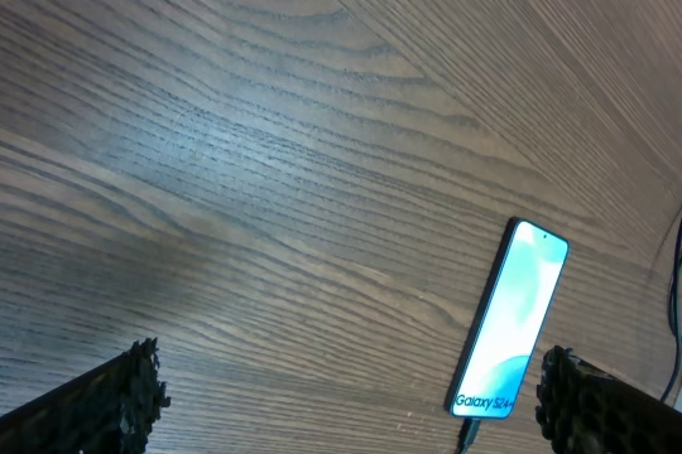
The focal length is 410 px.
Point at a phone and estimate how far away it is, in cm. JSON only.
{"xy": [532, 256], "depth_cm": 31.5}
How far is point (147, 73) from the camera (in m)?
0.172
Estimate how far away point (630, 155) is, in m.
0.382
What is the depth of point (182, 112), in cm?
18.1
